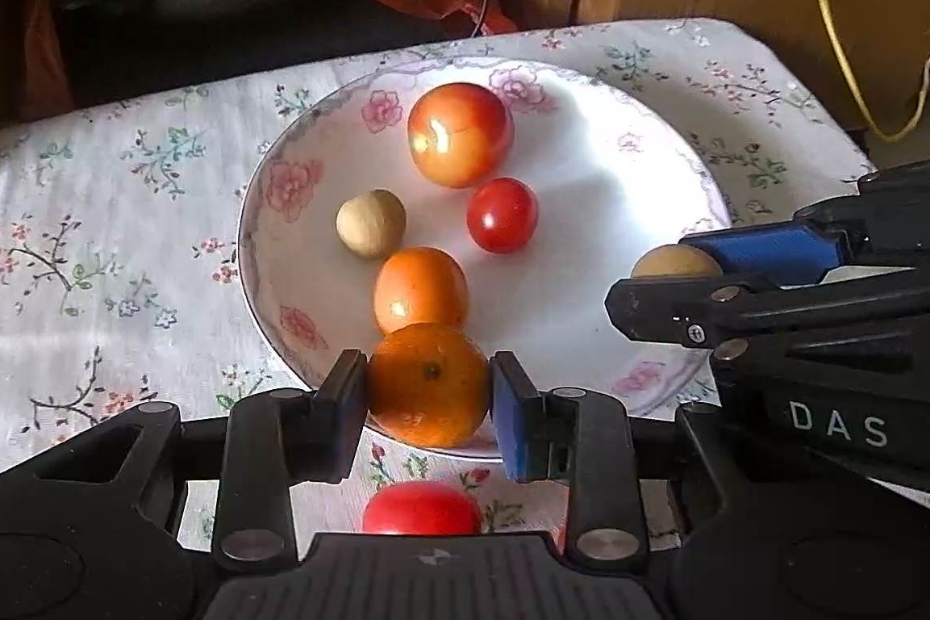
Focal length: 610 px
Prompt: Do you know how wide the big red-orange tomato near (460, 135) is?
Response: 41 mm

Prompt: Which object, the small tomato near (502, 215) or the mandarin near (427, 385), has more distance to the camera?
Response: the small tomato

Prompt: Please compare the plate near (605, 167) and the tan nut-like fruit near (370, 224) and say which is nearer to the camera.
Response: the tan nut-like fruit

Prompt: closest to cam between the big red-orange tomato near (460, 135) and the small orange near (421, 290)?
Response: the small orange

